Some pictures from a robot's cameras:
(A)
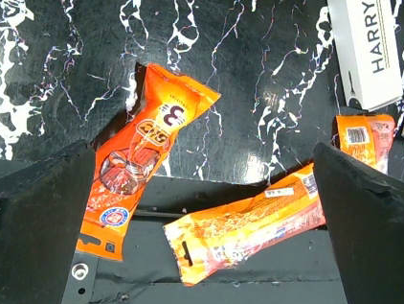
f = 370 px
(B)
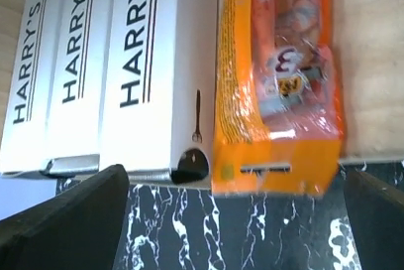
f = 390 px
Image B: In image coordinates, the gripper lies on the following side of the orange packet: left.
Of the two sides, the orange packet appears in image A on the left.
